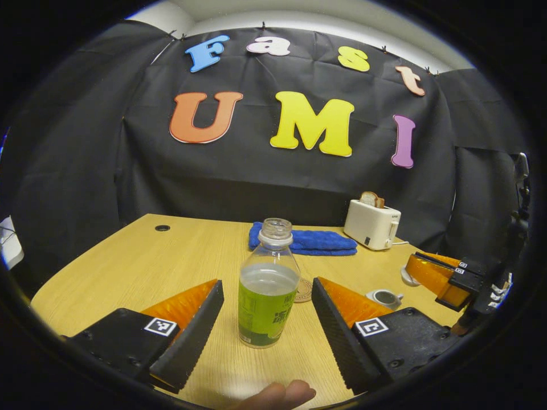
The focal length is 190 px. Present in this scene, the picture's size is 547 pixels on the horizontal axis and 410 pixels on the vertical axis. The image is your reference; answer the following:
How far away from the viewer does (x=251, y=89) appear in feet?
1.980

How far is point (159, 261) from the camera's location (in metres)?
0.342

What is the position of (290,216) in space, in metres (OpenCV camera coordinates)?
(0.066, 0.049, 0.708)

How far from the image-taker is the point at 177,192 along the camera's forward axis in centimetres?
64.5

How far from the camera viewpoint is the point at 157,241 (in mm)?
436

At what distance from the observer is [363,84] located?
594 mm

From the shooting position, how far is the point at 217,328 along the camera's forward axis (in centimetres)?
19.8

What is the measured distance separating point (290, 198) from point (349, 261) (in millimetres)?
340

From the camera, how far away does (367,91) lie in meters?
0.604

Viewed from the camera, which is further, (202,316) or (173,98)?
(173,98)

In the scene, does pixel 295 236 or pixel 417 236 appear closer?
pixel 295 236

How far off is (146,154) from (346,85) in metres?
0.915

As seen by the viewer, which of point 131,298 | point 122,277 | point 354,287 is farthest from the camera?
point 354,287

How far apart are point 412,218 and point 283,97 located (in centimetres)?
88.1

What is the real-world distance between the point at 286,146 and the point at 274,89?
29.2 cm

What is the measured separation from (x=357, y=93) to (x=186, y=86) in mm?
752

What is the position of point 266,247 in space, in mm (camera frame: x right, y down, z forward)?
(-6, 41, 152)

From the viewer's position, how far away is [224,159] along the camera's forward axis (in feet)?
2.095

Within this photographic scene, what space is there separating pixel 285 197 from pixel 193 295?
59.4 cm

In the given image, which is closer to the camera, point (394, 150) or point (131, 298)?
point (131, 298)

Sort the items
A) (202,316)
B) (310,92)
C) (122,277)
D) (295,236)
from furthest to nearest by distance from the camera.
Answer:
(310,92)
(295,236)
(122,277)
(202,316)

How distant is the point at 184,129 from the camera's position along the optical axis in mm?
602

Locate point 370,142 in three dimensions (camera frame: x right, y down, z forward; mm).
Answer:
(412, -306, 657)
